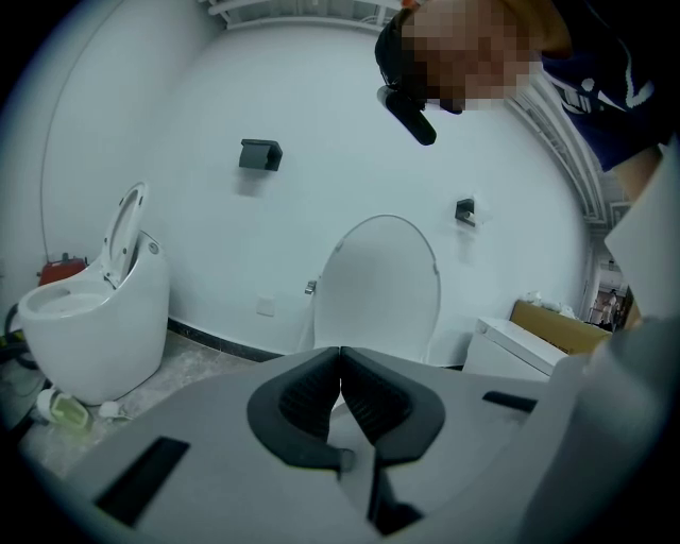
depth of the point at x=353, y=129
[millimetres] 709 millimetres.
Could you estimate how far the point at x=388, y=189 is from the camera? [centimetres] 77.3 centimetres.
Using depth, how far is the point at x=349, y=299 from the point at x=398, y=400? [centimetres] 40.0 centimetres.
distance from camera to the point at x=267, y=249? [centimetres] 76.1 centimetres.
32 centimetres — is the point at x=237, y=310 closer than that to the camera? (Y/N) N.
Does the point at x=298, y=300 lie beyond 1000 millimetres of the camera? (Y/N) N.
